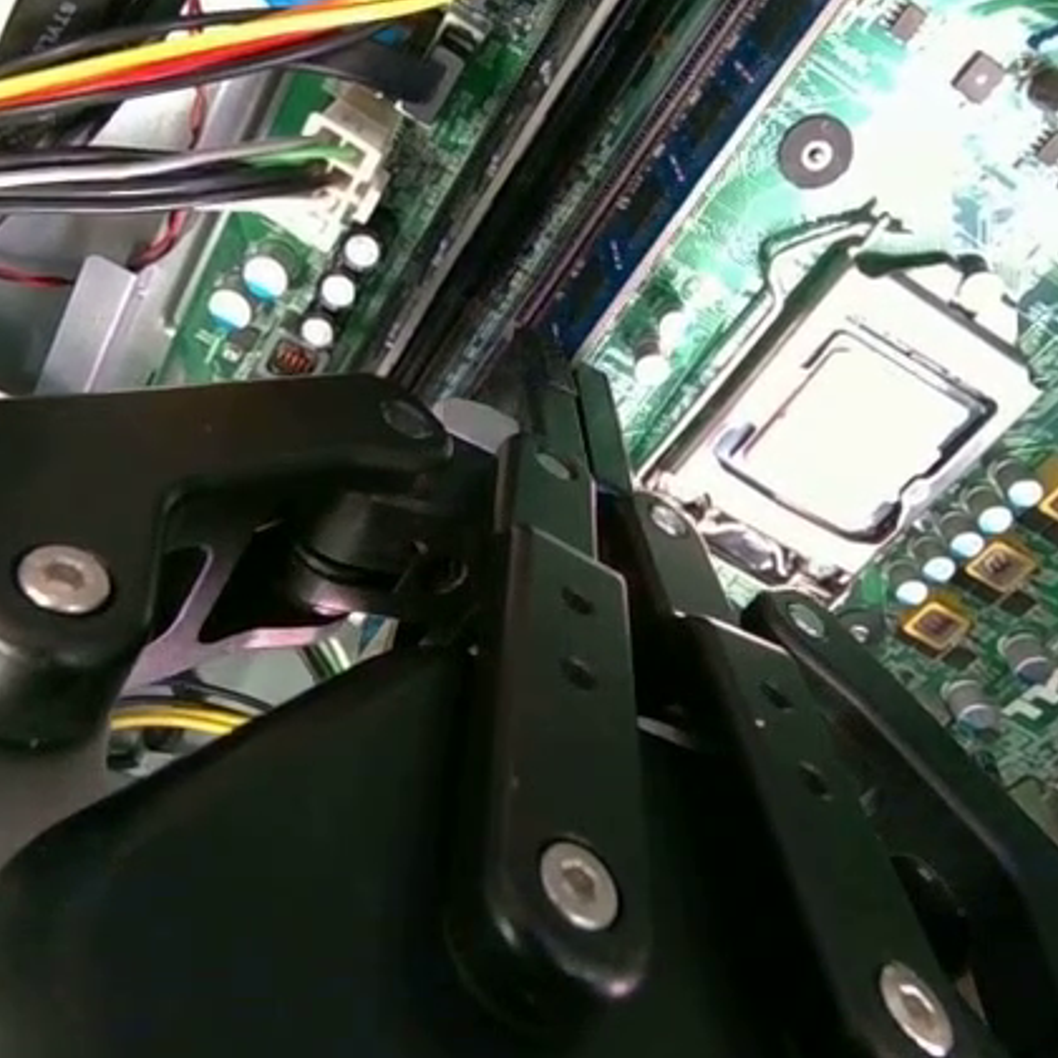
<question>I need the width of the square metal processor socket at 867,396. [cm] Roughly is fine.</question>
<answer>6 cm</answer>
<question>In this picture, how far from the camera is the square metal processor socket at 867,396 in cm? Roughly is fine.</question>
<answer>18 cm</answer>
